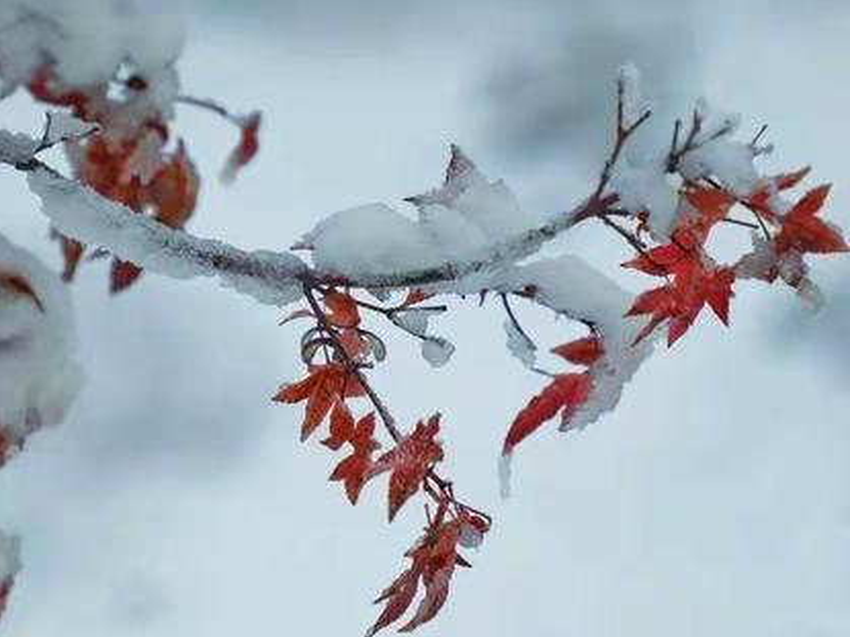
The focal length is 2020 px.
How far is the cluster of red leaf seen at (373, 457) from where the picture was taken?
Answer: 70.6 cm
